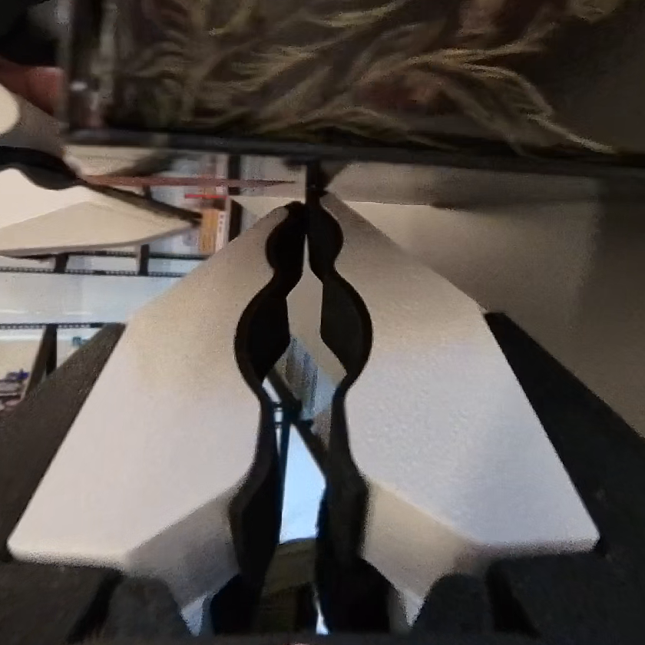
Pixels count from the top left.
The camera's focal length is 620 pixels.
Straight-line distance, the surface at (172, 543) to the surface at (613, 608): 44 mm.
Relative to the camera, the surface at (123, 227) sits at a depth of 147 mm.
The surface at (256, 422) sits 80 mm from the camera.
